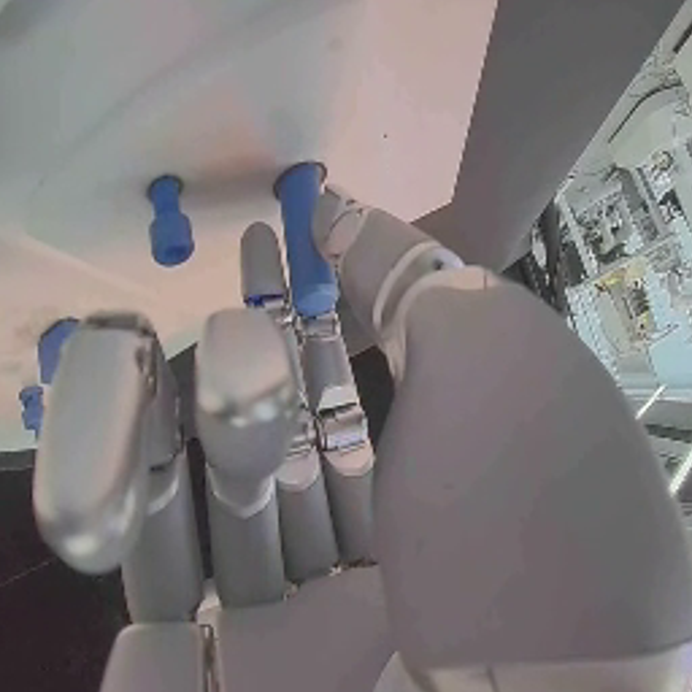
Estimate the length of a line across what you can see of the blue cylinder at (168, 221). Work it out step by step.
Actual span ≈ 2.3 cm
Edges: (161, 176), (175, 262)
Span in pixels = √((175 − 161)² + (262 − 176)²) = 87 px
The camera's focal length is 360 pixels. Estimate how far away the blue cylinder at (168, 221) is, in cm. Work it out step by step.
Depth = focal length × actual span ÷ span in pixels = 360 × 2.3 ÷ 87 = 9.5 cm
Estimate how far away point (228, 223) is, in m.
0.134
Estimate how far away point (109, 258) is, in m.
0.108
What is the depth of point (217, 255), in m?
0.150
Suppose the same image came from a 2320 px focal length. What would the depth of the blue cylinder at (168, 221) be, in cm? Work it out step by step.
Depth = focal length × actual span ÷ span in pixels = 2320 × 2.3 ÷ 87 = 61.3 cm
